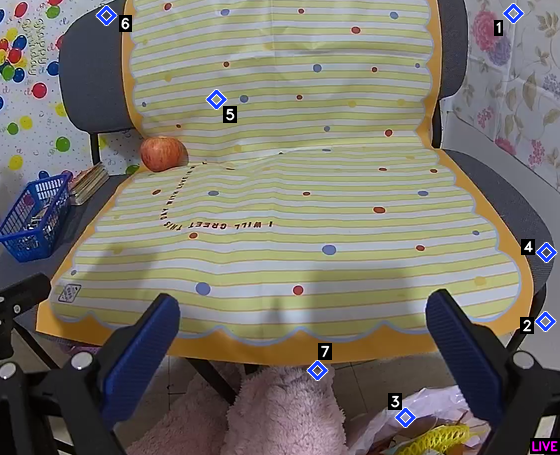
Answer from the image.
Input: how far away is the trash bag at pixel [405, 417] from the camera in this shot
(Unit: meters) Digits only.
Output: 0.347
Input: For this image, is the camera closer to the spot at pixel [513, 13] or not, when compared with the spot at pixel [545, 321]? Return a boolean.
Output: true
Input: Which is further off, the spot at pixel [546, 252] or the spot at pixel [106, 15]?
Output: spot at pixel [106, 15]
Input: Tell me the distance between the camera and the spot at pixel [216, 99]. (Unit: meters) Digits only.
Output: 0.493
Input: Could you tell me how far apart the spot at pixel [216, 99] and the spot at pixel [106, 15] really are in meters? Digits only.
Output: 0.317
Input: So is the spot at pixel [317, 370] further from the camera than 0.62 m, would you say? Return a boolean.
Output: false
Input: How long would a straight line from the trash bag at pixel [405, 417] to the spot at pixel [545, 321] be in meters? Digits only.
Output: 0.473
